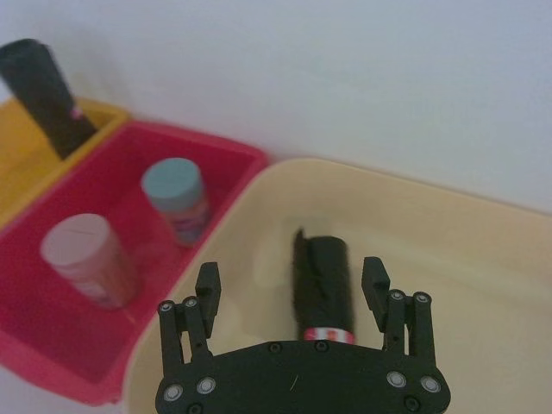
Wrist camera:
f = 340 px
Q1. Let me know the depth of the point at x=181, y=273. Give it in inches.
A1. 9.5 inches

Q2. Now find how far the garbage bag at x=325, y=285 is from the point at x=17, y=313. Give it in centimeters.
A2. 27.7 centimeters

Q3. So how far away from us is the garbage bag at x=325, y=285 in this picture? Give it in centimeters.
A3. 26.9 centimeters

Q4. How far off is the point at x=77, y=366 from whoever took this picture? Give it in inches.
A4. 10.9 inches

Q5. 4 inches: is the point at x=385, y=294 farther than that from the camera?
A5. yes

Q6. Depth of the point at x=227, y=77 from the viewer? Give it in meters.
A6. 0.302 meters

